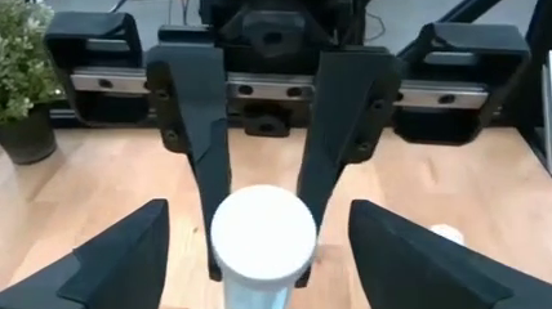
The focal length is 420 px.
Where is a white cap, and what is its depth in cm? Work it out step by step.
Pixel: (263, 229)
Endpoints: (210, 233), (315, 233)
Span in the image = 315 − 210 = 105 px
True span ≈ 2.6 cm
Depth = focal length × true span / span in the image = 420 × 2.6 / 105 = 10.4 cm
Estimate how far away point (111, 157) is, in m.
0.565
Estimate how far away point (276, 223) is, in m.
0.105
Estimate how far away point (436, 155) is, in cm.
50.7
